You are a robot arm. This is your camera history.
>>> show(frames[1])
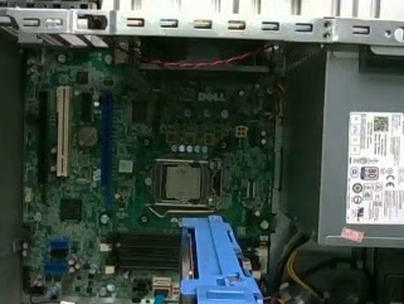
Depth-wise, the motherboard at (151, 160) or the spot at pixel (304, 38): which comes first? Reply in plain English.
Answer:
Looks like the spot at pixel (304, 38).
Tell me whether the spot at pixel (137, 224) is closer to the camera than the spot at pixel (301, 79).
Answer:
no
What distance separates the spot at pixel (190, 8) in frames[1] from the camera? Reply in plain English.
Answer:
The depth is 19.4 inches.
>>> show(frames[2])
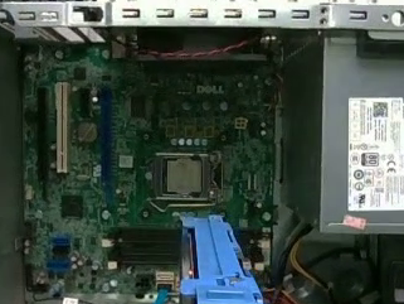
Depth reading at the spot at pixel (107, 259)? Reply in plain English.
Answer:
Maybe 19.0 inches.
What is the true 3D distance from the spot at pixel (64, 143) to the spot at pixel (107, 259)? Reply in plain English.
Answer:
About 4.7 inches apart.
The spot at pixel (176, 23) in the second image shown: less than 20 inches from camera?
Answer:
yes
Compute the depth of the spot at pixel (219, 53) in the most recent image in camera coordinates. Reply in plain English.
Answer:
Somewhere near 13.2 inches.
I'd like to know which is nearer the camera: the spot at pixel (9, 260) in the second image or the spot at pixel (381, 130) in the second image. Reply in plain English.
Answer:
It's the spot at pixel (381, 130) in the second image.
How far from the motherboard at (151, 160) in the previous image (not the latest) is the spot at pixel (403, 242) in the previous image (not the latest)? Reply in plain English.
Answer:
roughly 9.3 inches
